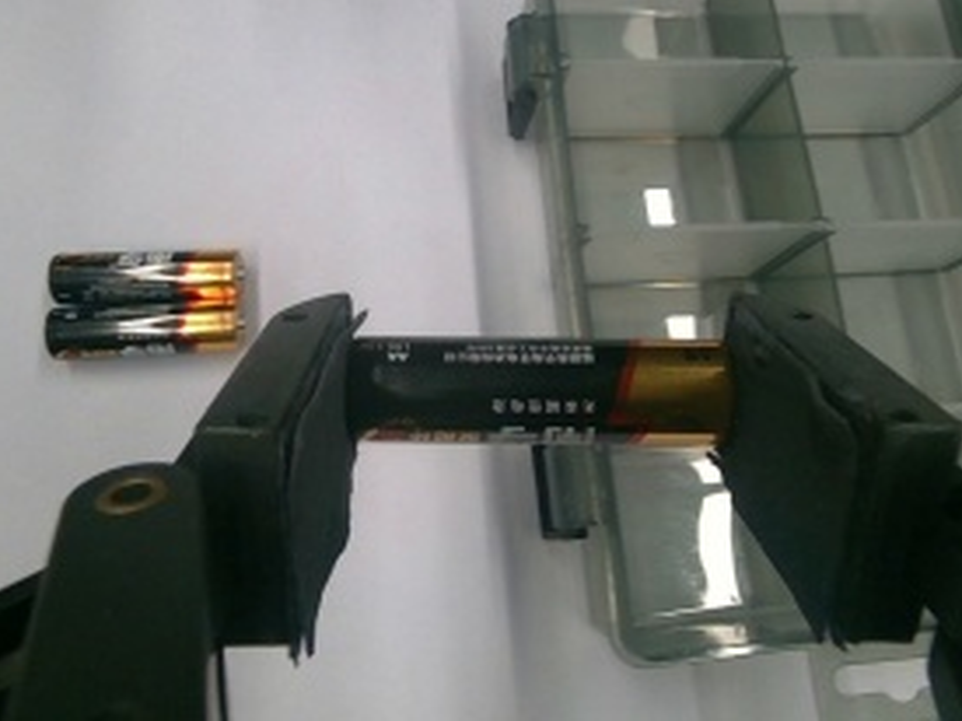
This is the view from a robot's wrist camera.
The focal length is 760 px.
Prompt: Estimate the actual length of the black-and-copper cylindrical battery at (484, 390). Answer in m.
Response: 0.042 meters

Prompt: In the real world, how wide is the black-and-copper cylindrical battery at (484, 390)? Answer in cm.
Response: 1.1 centimeters

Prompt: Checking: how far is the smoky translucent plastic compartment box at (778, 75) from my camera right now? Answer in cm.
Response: 20.8 centimeters

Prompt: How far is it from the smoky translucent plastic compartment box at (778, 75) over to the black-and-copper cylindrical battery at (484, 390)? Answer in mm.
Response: 166 millimeters

